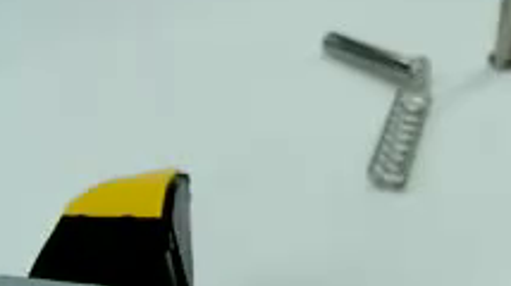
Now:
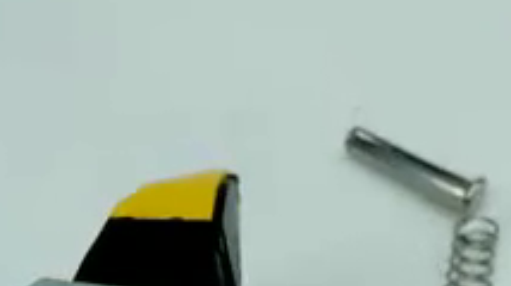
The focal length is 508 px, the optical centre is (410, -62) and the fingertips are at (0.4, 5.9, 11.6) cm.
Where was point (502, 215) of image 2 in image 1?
[439, 96]
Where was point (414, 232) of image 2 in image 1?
[367, 102]
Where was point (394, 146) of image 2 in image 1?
[360, 44]
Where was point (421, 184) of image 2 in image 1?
[379, 70]
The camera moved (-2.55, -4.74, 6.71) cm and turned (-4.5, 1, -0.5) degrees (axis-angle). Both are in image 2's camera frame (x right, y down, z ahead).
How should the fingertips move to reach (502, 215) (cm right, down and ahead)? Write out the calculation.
In image 1: (439, 96)
Lens distortion: too large to triangulate
Depth by eye ≈ 16.5 cm
Right of the camera ≈ 3.4 cm
Down from the camera ≈ 10.2 cm
Offset = (right, down, depth) − fingertips = (3.4, 10.2, 16.5) − (0.4, 5.9, 11.6) = (3.0, 4.3, 4.9) cm
Would the fingertips close on that exact spot? no
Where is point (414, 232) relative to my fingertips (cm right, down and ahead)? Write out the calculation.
In image 1: (367, 102)
Lens distortion: too large to triangulate
Depth by eye ≈ 15.8 cm
Right of the camera ≈ 0.1 cm
Down from the camera ≈ 10.4 cm
Offset = (right, down, depth) − fingertips = (0.1, 10.4, 15.8) − (0.4, 5.9, 11.6) = (-0.3, 4.5, 4.2) cm
Would the fingertips close on that exact spot? no
